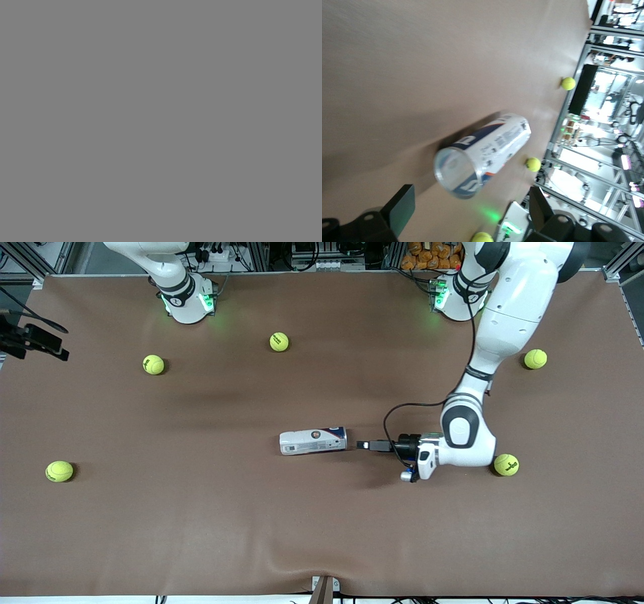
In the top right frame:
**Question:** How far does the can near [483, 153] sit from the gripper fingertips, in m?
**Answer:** 0.099m

